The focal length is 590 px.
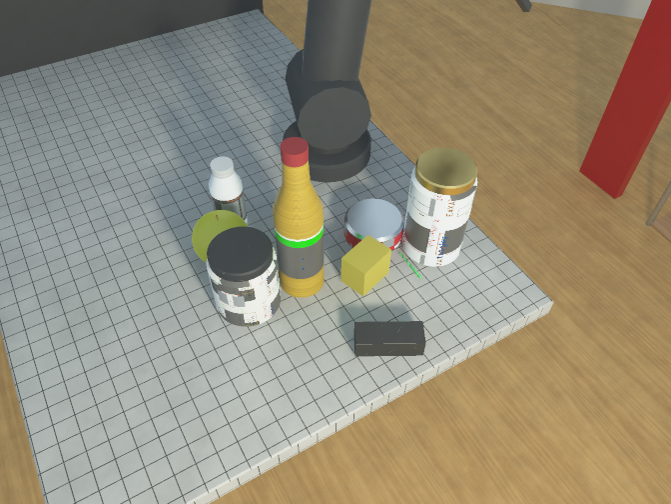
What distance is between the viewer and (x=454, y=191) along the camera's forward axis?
27.83 inches

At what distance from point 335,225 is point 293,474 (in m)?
0.770

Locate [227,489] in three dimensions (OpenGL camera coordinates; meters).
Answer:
(-0.117, -0.256, -0.636)

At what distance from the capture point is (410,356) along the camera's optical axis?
72.4 centimetres

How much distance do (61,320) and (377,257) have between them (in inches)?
16.29

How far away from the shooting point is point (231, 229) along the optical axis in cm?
71.5

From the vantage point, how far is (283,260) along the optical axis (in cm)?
73.5

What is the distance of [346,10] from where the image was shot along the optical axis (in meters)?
0.746

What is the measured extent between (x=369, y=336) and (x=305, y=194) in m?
0.189

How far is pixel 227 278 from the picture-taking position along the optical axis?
0.677 m

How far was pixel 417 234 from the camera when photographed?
776 mm

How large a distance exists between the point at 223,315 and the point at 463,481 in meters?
0.896

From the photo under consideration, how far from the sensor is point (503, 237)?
6.161 feet

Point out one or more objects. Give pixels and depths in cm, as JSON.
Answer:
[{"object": "can", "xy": [373, 222], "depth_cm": 82.3}, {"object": "jar", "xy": [438, 205], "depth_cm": 72.2}, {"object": "block", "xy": [389, 338], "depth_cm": 70.7}, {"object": "bottle", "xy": [227, 188], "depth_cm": 79.1}]

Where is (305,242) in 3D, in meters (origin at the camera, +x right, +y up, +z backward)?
(-0.036, 0.011, -0.699)

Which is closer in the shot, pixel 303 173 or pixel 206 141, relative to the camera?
pixel 303 173

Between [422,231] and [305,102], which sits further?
[305,102]

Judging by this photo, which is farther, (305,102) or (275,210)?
(305,102)
